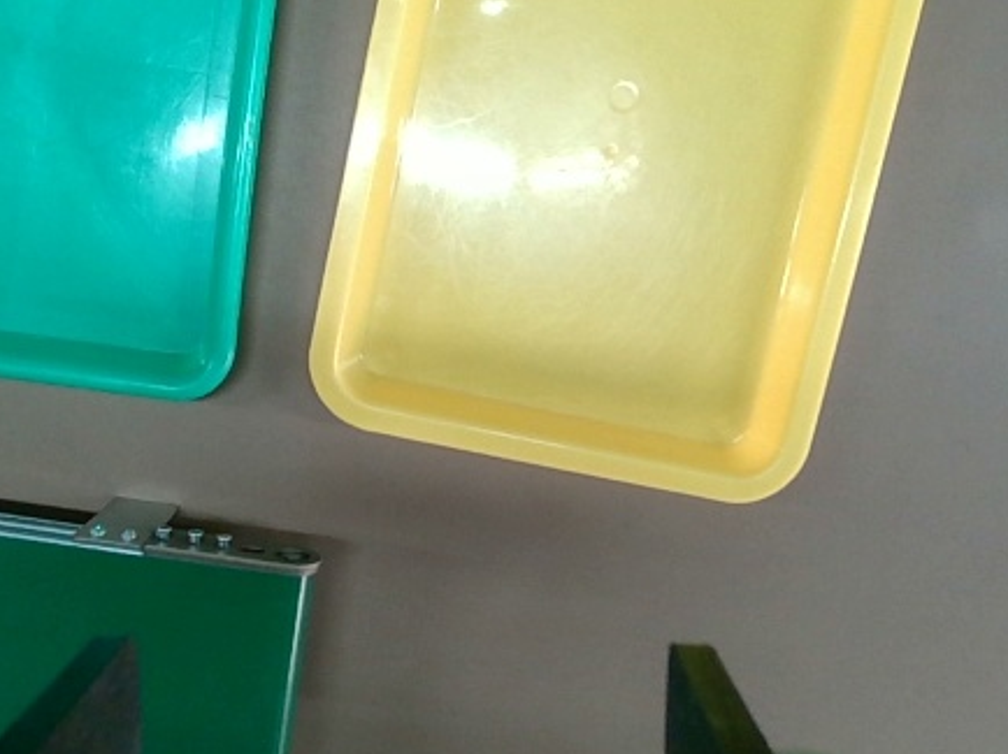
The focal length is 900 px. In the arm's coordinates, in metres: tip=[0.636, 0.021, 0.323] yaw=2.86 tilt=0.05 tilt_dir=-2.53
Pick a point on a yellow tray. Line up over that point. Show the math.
Yellow tray: at (646, 8)
Spot straight below the gripper: (426, 404)
Gap right in the image ≈ 0.117 m
Gap up in the image ≈ 0.206 m
Image right, in the arm's axes = (cos(yaw), sin(yaw)) = (cos(2.86), sin(2.86)) = (-0.961, 0.278)
Image up, in the arm's axes = (-sin(yaw), cos(yaw)) = (-0.278, -0.961)
Move = gap right × image right + gap up × image up = 0.117 × (-0.961, 0.278) + 0.206 × (-0.278, -0.961) = (-0.170, -0.165) m
Goal = tip + move = (0.636, 0.021) + (-0.170, -0.165) = (0.466, -0.144) m
Length of the move = √((-0.170)² + (-0.165)²) = 0.237 m
Already lined up (within 0.02 m)? 0.237 ≥ 0.02, so no
